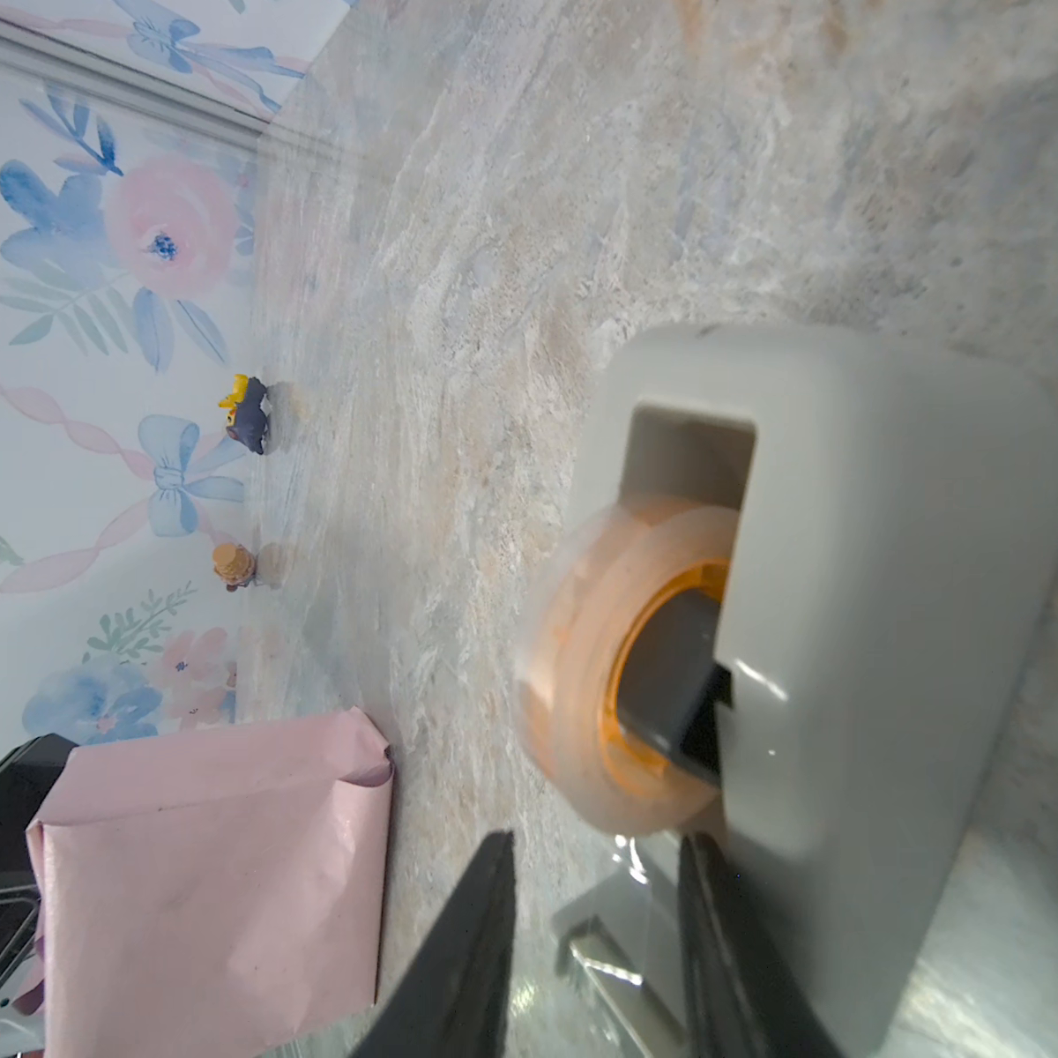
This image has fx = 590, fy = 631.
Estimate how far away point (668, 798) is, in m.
0.09
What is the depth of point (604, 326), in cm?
17.2
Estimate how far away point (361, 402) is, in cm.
35.4
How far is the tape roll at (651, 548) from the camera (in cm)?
7.8
